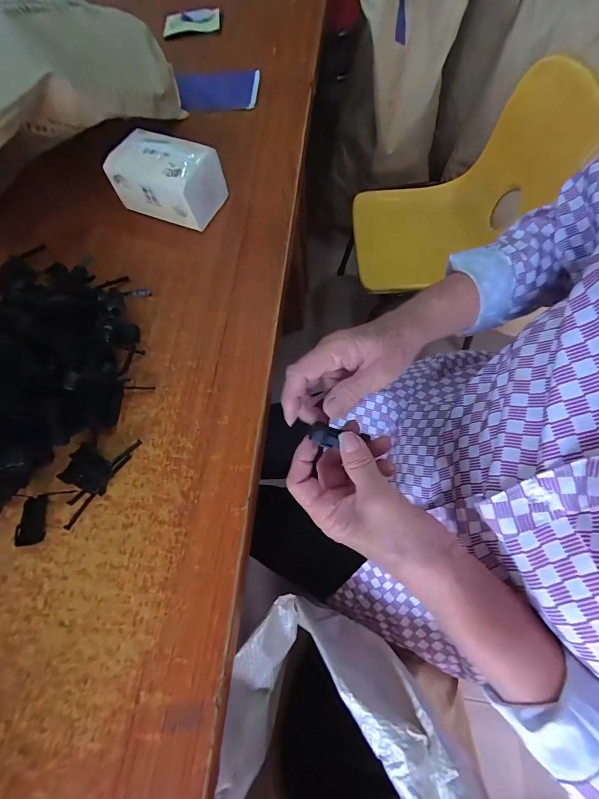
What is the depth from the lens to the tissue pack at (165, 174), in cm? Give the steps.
Opposite edges: (104, 161), (228, 197)
True size across the line of sight ≈ 18.4 cm
Size in the image = √((228 - 104)² + (197 - 161)²) = 129 px
Focal length ≈ 340 px
Depth = focal length × true size / size in the image = 340 × 18.4 / 129 = 48.5 cm
